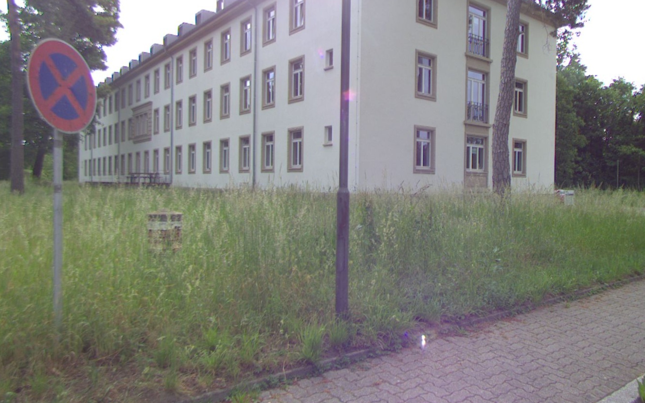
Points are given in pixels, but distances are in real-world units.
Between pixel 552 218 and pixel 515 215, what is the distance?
151 cm

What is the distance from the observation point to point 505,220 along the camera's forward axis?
22.8 feet

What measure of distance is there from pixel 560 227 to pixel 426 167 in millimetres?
14948

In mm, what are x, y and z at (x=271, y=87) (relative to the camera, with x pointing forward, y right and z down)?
(27558, -2838, -6226)

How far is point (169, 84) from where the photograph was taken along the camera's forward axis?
135ft

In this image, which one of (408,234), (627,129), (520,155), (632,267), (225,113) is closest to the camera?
(408,234)

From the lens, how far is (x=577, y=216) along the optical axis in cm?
814

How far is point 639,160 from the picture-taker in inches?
2693

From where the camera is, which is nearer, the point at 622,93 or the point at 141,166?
the point at 141,166

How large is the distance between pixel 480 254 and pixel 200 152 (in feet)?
103

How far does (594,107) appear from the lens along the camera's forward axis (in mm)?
68213

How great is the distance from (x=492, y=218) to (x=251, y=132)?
22.9 m

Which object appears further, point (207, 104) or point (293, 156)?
point (207, 104)

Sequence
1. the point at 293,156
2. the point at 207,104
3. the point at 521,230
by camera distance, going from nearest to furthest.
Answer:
1. the point at 521,230
2. the point at 293,156
3. the point at 207,104

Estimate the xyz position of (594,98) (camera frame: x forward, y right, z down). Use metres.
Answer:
(67.02, 39.57, -14.35)

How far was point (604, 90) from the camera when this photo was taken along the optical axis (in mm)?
65676

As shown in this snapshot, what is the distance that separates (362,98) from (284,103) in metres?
6.41

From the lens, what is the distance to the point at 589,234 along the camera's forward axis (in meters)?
7.64

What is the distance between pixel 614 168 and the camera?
64943mm

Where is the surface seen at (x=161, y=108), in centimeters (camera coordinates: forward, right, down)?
(4293, -1382, -776)

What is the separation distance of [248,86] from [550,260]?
2527 centimetres

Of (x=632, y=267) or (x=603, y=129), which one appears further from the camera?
(x=603, y=129)

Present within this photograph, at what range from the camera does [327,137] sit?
23.1 meters
